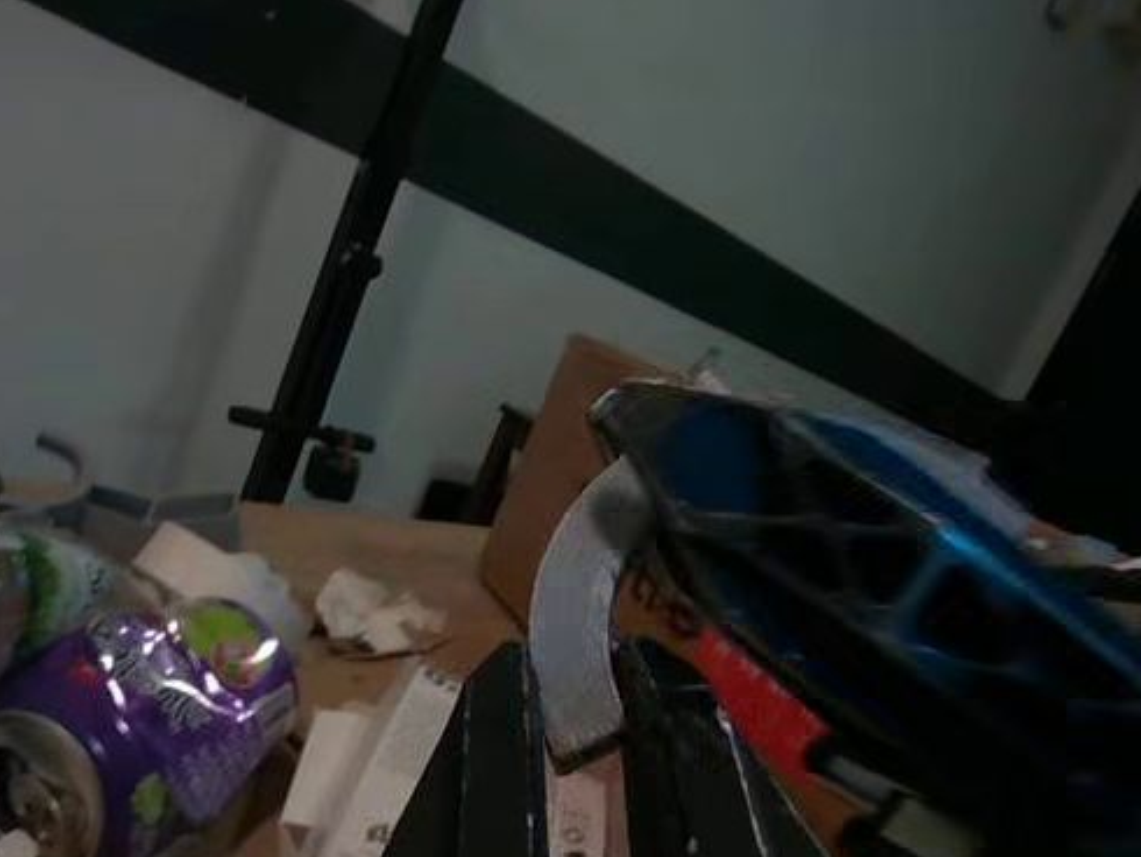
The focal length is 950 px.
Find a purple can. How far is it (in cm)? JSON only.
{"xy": [140, 741], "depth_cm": 25.4}
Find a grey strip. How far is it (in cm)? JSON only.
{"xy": [580, 615], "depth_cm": 10.4}
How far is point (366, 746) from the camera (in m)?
0.321
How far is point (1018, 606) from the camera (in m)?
0.096
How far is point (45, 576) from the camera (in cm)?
26.0
